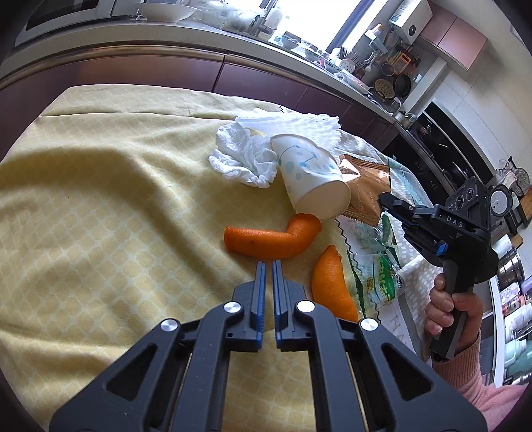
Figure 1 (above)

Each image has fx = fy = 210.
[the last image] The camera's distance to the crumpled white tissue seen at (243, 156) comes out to 18 centimetres.
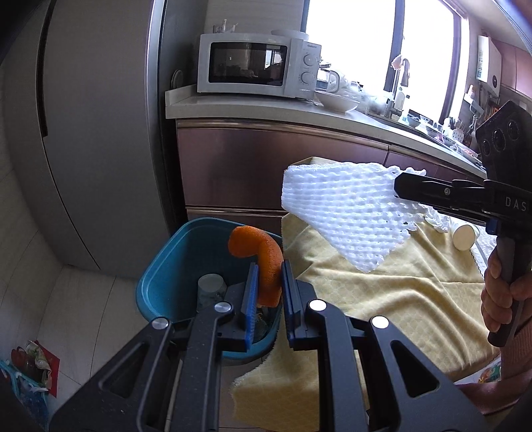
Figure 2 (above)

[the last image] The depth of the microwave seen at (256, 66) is 60 centimetres.
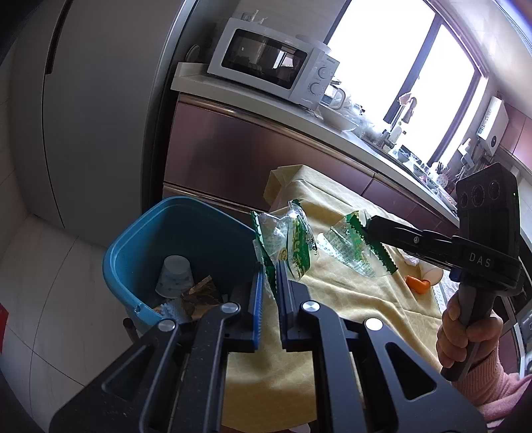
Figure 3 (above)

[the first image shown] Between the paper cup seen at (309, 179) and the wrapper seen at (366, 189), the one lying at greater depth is the wrapper.
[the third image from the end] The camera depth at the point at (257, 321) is 7 centimetres.
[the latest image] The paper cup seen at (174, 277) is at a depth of 34 centimetres.
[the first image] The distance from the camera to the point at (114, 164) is 11 centimetres.
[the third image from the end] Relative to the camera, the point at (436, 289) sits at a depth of 17 centimetres.
